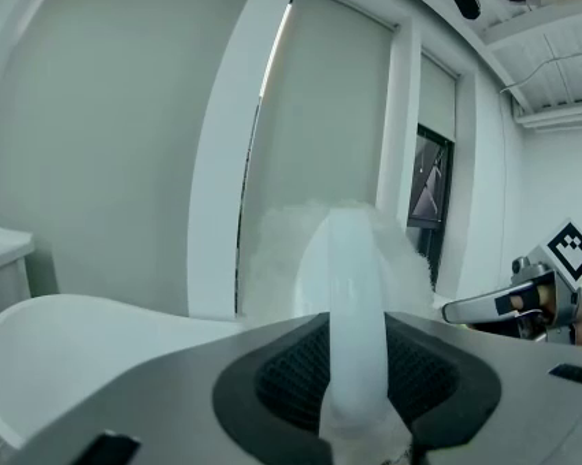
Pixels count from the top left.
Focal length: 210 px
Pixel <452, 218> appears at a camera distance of 1.39 meters.
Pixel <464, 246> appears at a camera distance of 1.29 meters.
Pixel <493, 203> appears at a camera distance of 1.32 meters.
